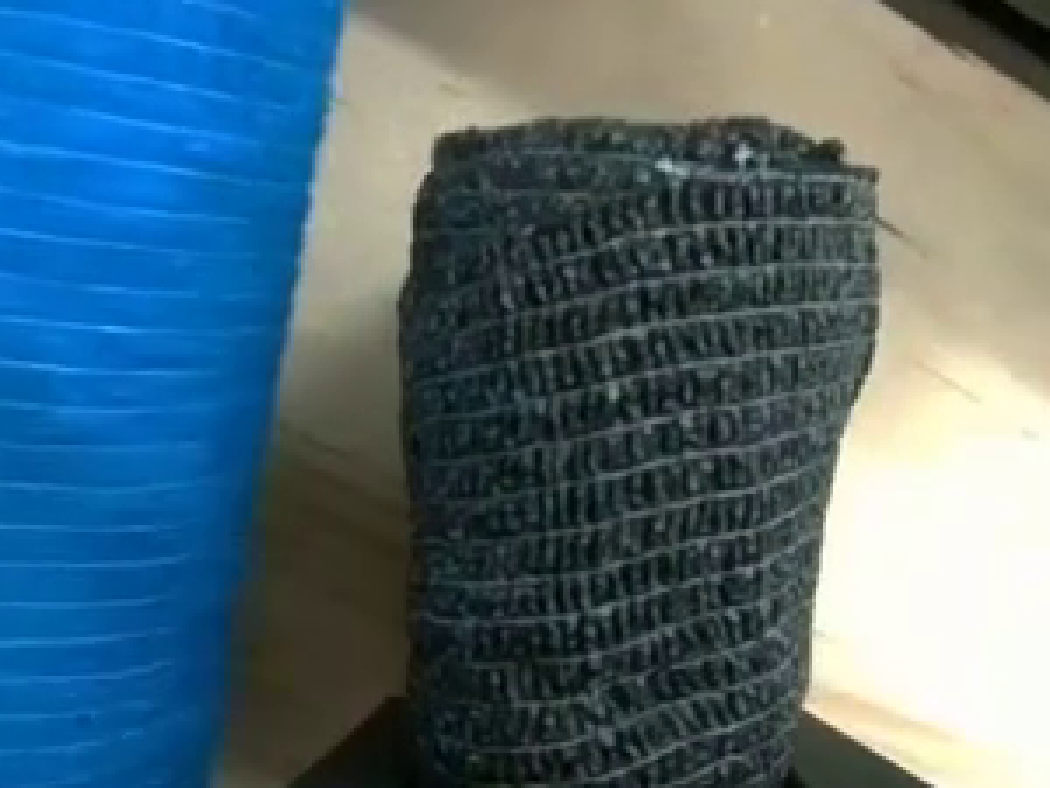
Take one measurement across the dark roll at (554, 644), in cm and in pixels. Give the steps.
Physical size: about 2.9 cm
Edge pixels: (414, 644), (806, 644)
Apparent size = 806 - 414 = 392 px
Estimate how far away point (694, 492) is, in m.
0.076
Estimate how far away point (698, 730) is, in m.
0.079
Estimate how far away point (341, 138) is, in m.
0.106
